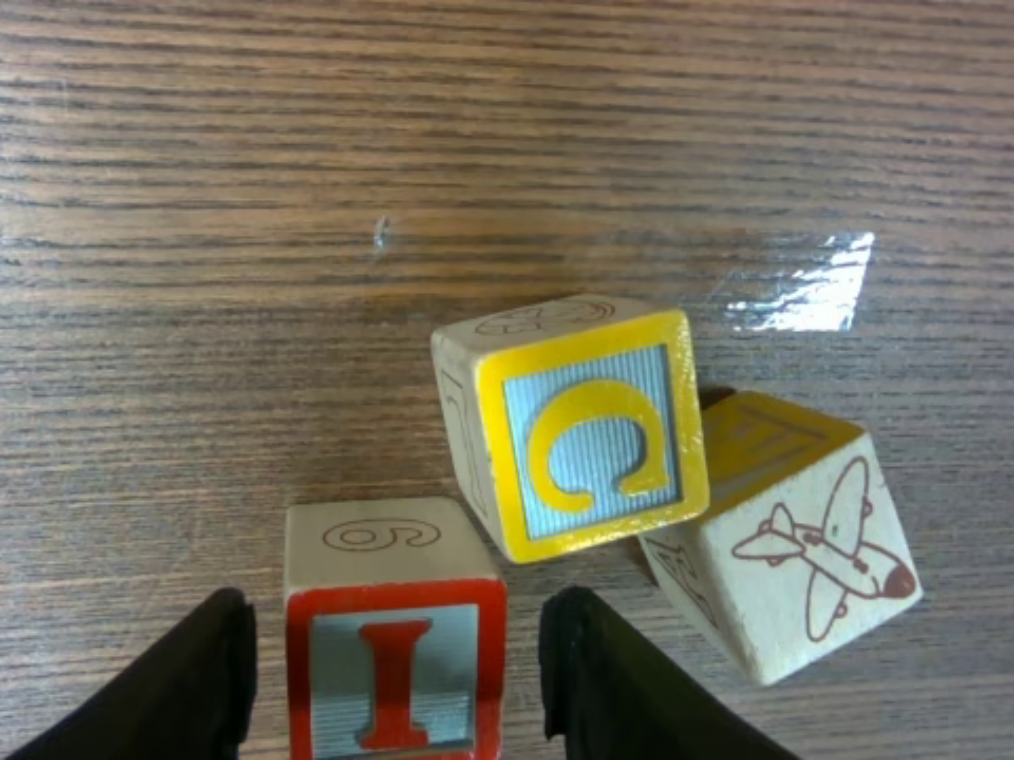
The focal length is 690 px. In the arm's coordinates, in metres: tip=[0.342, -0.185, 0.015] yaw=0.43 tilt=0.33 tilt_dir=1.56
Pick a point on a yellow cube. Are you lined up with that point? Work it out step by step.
Yellow cube: pixel (565, 372)
Going straight down, the gripper lands at: (401, 625)
Offset right in the image ~ 0.020 m
Offset up in the image ~ 0.036 m
Image right, in the arm's axes = (cos(yaw), sin(yaw)) = (cos(0.43), sin(0.43)) = (0.909, 0.417)
Image up, in the arm's axes = (-sin(yaw), cos(yaw)) = (-0.417, 0.909)
Move = offset right * image right + offset up * image up = 0.020 * (0.909, 0.417) + 0.036 * (-0.417, 0.909) = (0.003, 0.041) m
Goal = tip + move = (0.342, -0.185) + (0.003, 0.041) = (0.345, -0.144) m
Distance to move = sqrt(0.003**2 + 0.041**2) = 0.041 m
Lined up (within 0.02 m)? 0.041 >= 0.02, so no
